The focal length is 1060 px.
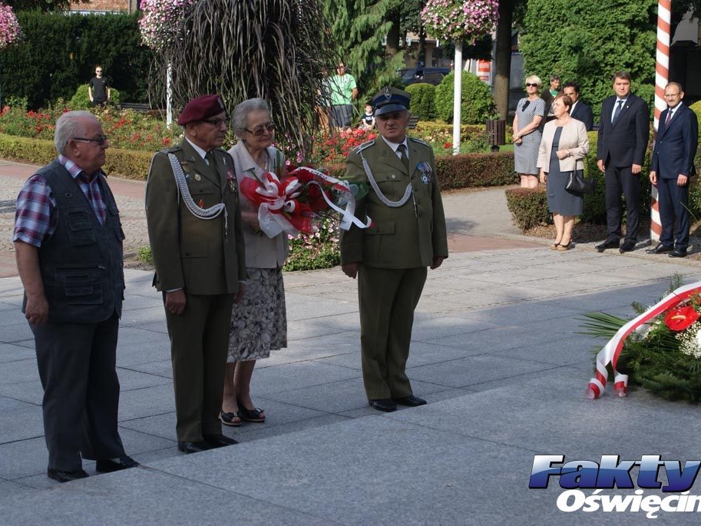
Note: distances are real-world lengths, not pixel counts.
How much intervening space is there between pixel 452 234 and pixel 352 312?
5061 mm

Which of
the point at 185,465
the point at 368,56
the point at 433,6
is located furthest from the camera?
the point at 368,56

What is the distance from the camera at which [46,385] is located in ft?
15.7

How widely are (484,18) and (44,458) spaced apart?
1636 cm

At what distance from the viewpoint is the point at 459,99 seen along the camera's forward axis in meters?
19.8

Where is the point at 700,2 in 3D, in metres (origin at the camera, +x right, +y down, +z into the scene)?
(11.44, -8.51, 34.92)

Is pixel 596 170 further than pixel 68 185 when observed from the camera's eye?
Yes

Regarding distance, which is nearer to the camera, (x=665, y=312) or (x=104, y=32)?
(x=665, y=312)

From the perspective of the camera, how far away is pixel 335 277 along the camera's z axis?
1074 centimetres

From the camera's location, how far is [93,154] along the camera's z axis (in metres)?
4.73

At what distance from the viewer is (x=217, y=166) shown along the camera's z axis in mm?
5299

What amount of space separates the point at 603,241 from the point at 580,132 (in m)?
1.68

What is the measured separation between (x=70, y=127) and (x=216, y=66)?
5498mm

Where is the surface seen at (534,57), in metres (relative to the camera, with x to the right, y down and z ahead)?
(4.84, -5.40, 28.11)

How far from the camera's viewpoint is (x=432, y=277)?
1075 centimetres

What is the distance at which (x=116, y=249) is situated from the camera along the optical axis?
4.91 m

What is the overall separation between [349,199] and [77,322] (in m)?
1.76

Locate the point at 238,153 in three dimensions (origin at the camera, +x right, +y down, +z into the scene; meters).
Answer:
(-0.60, -0.59, 5.70)

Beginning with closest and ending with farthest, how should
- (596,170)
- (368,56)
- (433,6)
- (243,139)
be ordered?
(243,139) < (596,170) < (433,6) < (368,56)

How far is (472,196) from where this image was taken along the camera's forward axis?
17704 mm

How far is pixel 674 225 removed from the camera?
483 inches

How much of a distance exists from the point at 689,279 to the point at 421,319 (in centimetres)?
347

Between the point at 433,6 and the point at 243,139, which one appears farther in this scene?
the point at 433,6
